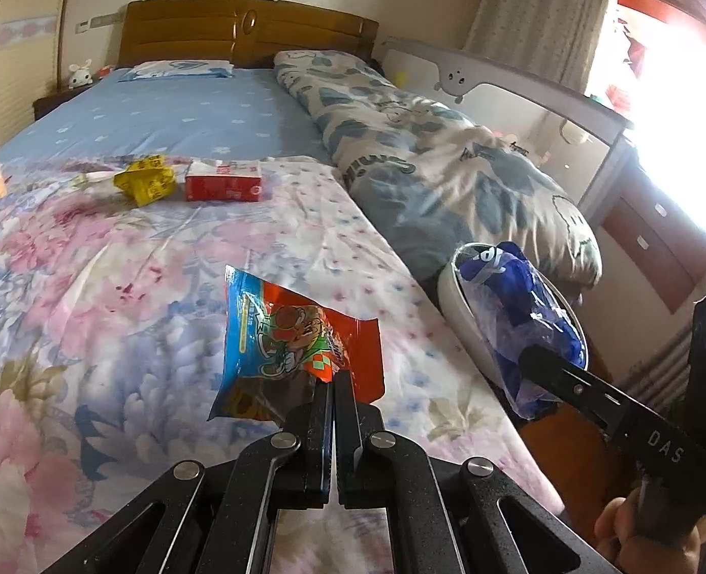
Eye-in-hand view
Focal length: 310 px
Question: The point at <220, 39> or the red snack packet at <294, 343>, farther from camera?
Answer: The point at <220, 39>

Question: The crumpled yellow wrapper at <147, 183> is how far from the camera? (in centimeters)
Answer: 25.9 centimeters

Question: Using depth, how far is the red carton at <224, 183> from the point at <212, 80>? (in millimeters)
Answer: 1461 millimeters

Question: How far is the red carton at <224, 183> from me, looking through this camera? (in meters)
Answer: 0.306 meters

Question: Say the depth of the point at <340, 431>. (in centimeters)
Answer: 8.2 centimeters

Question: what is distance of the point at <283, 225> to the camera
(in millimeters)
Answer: 310 millimeters

